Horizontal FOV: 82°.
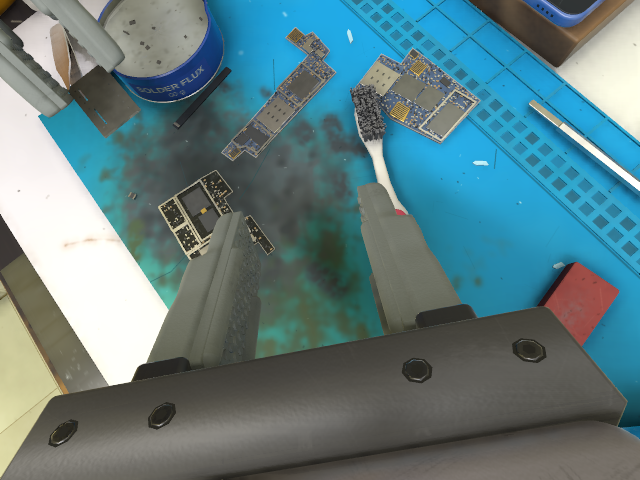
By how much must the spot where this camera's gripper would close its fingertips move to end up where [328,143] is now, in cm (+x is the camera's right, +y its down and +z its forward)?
(1.1, -5.0, 5.8)

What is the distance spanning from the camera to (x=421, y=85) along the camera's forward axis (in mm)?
212

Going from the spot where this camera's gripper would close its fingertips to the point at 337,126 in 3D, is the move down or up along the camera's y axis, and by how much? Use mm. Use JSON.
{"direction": "up", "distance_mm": 61}

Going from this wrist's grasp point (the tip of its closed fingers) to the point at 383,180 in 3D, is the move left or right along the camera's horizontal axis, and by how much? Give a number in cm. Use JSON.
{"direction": "right", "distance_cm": 3.9}

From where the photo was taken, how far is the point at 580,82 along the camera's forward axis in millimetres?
209

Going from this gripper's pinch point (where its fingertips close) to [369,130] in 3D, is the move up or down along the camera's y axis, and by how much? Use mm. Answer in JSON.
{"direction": "up", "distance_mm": 53}

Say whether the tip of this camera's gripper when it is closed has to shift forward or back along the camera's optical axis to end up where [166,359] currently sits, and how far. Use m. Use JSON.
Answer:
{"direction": "back", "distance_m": 0.069}

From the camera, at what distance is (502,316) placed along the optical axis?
0.065 metres

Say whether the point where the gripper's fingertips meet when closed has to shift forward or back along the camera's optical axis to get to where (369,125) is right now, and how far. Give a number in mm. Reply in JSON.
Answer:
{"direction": "forward", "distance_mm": 41}

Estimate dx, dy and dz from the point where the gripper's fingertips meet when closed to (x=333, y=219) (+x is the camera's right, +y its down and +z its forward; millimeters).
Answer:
(13, -6, 48)

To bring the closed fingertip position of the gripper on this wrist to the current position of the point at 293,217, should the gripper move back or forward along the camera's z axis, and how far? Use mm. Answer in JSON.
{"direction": "forward", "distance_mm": 51}

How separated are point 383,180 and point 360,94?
0.049m

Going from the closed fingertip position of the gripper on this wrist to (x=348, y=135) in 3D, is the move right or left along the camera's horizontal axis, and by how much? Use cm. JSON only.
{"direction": "right", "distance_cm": 2.2}

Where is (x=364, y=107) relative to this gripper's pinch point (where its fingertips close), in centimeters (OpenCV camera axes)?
(2.9, -6.6, 4.3)

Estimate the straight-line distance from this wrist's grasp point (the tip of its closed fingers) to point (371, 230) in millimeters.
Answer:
43

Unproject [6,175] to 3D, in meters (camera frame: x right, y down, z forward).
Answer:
(-0.197, -0.041, 0.231)

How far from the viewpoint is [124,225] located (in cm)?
21.3

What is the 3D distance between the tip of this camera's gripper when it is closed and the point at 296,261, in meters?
0.048
